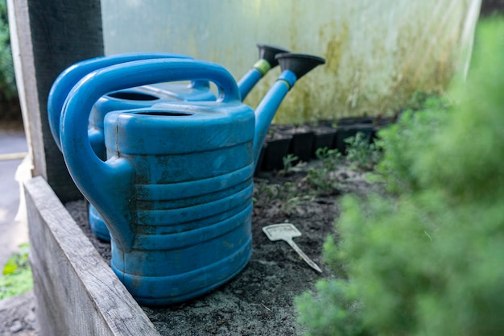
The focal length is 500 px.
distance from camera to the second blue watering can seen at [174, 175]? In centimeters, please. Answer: 71.9 centimeters.
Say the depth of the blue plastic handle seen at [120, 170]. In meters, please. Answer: 0.694 meters.
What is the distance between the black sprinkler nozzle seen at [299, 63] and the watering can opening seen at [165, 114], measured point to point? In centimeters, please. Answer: 31.3 centimeters.
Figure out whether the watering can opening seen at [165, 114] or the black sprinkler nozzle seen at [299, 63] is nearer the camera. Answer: The watering can opening.
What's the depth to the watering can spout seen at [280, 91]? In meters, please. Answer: 0.949 meters.
